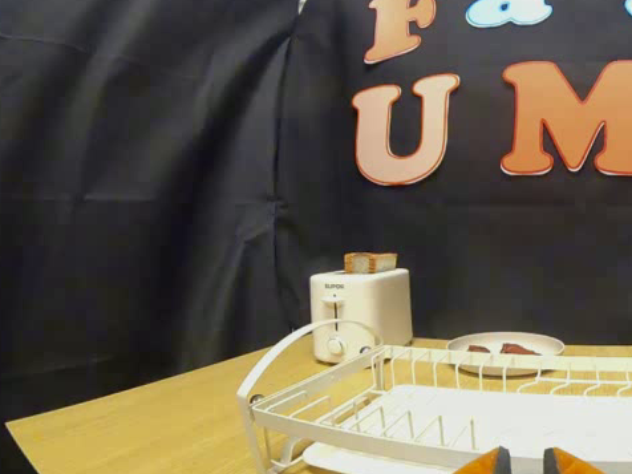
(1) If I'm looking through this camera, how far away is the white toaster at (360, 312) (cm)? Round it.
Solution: 66 centimeters
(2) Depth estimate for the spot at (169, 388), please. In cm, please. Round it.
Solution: 63 centimeters
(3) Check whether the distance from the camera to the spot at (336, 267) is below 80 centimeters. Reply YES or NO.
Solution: NO
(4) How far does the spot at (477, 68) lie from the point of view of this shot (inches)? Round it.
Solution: 36 inches
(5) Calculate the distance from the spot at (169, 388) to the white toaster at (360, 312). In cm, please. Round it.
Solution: 34 centimeters
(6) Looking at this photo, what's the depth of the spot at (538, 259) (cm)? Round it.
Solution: 80 centimeters
